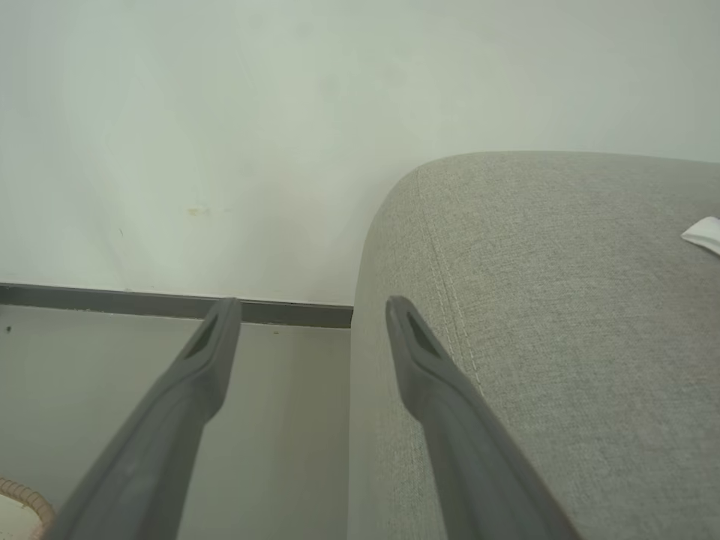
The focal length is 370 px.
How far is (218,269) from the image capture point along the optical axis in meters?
0.56

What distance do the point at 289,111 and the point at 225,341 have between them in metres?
0.39

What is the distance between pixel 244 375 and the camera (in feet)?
1.78

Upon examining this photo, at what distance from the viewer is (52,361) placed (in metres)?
0.52

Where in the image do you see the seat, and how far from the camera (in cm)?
[597, 301], 18.3 cm

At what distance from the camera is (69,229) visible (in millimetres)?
523

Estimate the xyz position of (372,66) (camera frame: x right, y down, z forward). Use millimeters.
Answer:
(12, -213, 398)

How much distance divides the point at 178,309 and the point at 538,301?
58.7 centimetres

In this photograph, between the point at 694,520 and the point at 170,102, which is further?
the point at 170,102

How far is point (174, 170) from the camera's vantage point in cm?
46.8

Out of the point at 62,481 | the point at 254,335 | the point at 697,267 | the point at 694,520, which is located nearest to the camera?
the point at 694,520

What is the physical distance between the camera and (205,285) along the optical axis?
58.3 centimetres

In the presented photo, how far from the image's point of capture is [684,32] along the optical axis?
0.37m

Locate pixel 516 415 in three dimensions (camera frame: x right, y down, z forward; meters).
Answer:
(0.063, 0.059, 0.149)

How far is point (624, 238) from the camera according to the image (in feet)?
0.72

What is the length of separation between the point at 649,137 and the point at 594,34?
13.7 cm

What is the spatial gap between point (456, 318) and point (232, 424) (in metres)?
0.40

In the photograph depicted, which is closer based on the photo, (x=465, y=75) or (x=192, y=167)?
(x=465, y=75)
